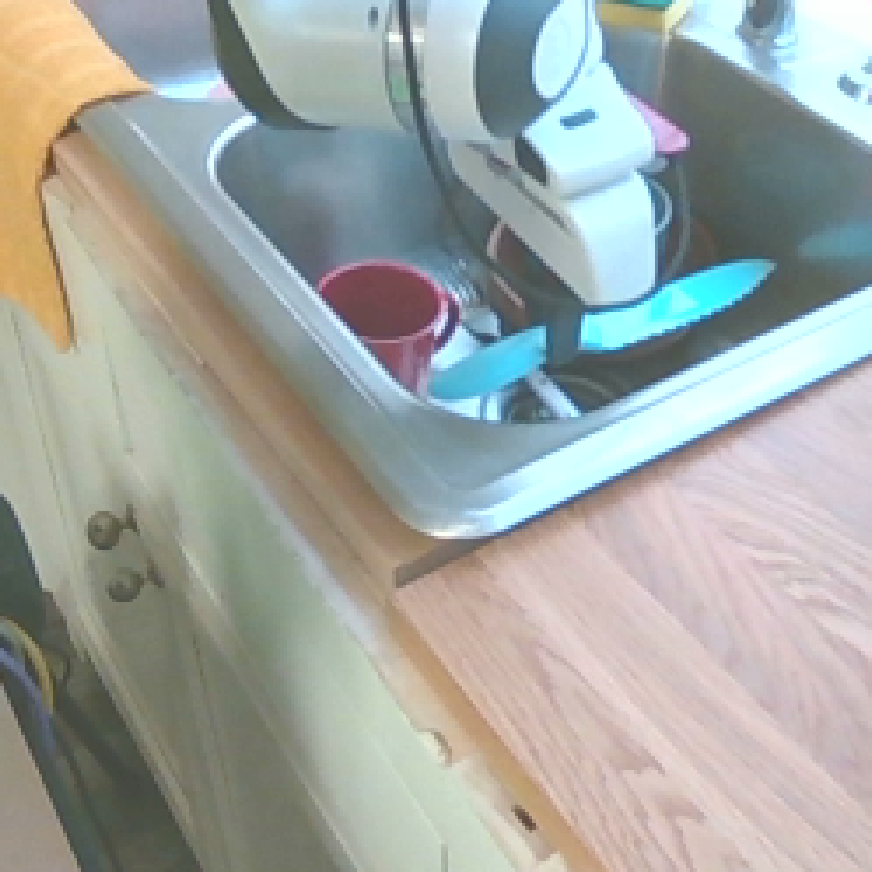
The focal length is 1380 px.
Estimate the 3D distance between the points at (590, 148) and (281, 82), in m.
0.17
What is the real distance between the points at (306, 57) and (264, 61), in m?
0.03
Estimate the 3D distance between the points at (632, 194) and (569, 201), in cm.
3.6
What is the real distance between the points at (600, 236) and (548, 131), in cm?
6.3
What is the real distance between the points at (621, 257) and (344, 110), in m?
0.18
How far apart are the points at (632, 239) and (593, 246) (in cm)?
2.4
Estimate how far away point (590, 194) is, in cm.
74.4
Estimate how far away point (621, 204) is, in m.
0.75
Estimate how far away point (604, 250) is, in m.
0.75
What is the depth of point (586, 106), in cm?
75.3
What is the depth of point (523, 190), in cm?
81.4
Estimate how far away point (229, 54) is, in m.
0.69
